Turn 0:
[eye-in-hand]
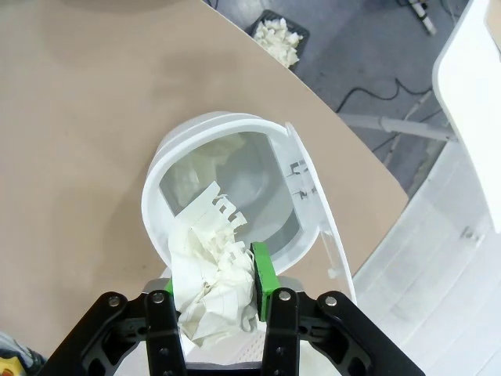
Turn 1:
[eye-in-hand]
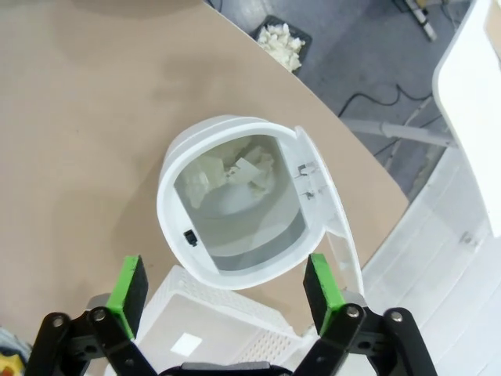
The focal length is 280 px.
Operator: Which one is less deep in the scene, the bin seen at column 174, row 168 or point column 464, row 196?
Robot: The bin seen at column 174, row 168
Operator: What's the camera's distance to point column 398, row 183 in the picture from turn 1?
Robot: 155.7 centimeters
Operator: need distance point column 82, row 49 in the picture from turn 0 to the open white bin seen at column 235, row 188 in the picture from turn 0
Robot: 24.1 centimeters
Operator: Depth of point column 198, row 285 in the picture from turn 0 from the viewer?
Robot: 12.0 centimeters
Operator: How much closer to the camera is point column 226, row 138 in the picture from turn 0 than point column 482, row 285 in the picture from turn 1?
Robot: 61.9 centimeters
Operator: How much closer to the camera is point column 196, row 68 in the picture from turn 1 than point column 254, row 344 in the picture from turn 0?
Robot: 12.6 centimeters
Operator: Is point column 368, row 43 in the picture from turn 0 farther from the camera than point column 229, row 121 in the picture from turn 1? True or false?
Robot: True
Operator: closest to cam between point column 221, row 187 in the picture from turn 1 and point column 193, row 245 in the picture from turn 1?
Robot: Point column 193, row 245 in the picture from turn 1
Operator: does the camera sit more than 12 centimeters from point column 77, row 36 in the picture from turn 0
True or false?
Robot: True
